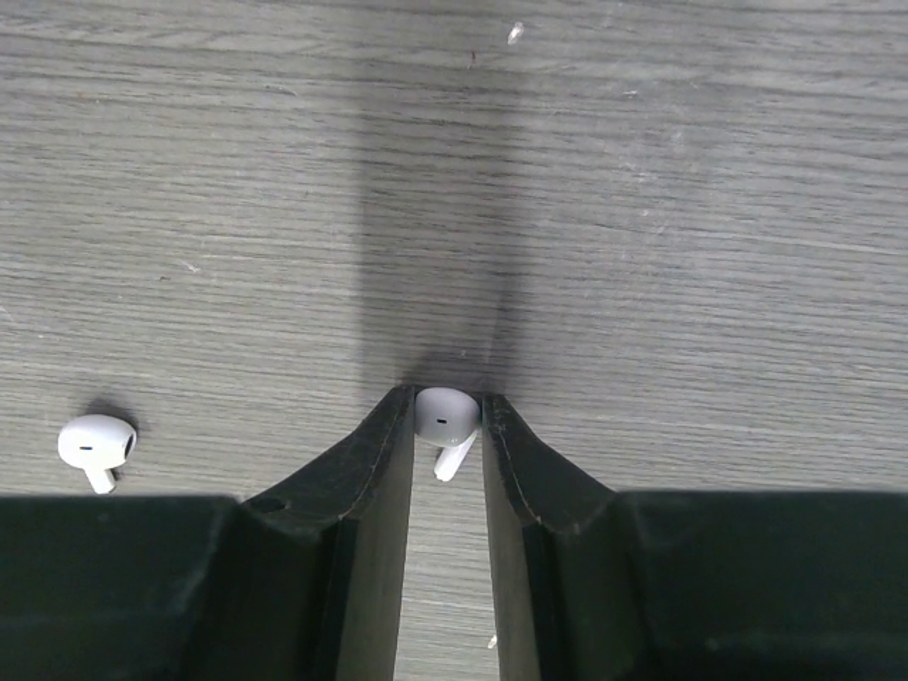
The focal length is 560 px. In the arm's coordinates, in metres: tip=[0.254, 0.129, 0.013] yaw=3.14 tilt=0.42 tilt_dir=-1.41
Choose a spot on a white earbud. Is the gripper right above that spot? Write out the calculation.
White earbud: pixel (95, 443)
Where the gripper would land: (445, 406)
Error right in the picture: about -0.095 m
Error up in the picture: about -0.010 m
Picture right, in the arm's axes = (cos(yaw), sin(yaw)) = (cos(3.14), sin(3.14)) = (-1.000, 0.002)
Picture up, in the arm's axes = (-sin(yaw), cos(yaw)) = (-0.002, -1.000)
Move = error right * picture right + error up * picture up = -0.095 * (-1.000, 0.002) + (-0.010) * (-0.002, -1.000) = (0.095, 0.010) m
Target = tip + move = (0.254, 0.129) + (0.095, 0.010) = (0.349, 0.139) m
Length of the move = sqrt(0.095^2 + 0.010^2) = 0.096 m
Lined up (within 0.02 m)? 0.096 >= 0.02, so no
